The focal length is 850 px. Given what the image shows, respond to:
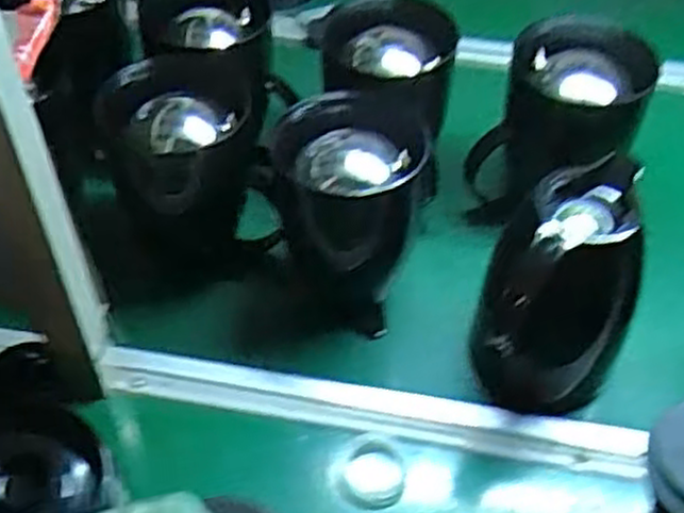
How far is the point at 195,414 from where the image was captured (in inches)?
28.28

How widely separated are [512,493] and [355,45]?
16.28 inches

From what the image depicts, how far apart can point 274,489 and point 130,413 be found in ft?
0.468

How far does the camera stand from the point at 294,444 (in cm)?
69.7

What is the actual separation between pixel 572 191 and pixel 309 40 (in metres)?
0.498

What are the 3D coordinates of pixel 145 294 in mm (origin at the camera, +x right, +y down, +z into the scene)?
(-200, 38, 855)

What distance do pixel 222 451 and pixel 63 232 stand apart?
220 mm

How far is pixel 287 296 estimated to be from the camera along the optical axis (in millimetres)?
786

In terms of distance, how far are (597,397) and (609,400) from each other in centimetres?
1.3

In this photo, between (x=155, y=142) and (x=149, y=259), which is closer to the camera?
(x=155, y=142)

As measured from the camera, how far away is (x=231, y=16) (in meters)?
0.817

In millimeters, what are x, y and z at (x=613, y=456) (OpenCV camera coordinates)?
(218, 161, 689)

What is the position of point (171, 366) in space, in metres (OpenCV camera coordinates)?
(-0.150, 0.097, 0.744)

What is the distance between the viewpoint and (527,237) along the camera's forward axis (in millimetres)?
610

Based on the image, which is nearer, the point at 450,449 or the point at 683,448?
the point at 683,448

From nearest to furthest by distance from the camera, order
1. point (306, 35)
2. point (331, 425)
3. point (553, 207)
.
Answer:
point (553, 207)
point (331, 425)
point (306, 35)

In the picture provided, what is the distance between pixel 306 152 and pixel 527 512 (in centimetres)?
33.6

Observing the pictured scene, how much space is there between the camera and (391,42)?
2.578ft

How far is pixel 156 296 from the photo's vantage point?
0.851 meters

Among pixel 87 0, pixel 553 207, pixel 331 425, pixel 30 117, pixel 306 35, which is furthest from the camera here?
pixel 306 35

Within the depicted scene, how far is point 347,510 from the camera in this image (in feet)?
2.174

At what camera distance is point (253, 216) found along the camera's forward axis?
0.815 m

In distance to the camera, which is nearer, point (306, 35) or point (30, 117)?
point (30, 117)
